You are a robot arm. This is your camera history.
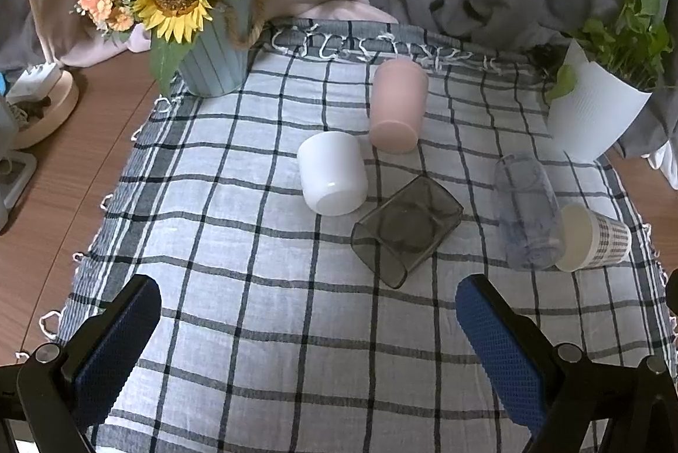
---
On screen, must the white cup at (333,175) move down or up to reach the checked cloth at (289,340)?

Down.

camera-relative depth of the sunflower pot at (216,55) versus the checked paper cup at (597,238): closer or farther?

Farther.

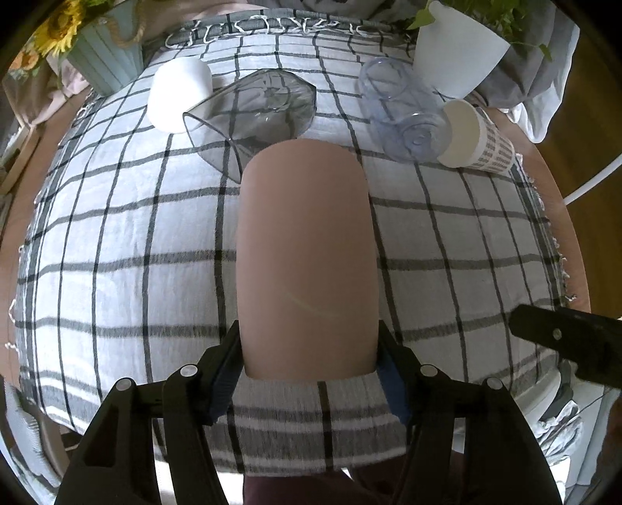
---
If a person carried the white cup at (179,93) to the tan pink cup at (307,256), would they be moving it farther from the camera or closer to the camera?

Closer.

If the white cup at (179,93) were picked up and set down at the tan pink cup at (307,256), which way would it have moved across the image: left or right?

Right.

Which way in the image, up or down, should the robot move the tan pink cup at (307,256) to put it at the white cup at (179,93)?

Up.

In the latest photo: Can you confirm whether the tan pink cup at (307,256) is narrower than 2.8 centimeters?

No.

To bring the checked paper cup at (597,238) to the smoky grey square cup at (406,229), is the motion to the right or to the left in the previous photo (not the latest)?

Left.

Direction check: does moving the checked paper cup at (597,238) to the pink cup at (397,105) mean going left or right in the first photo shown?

Left.

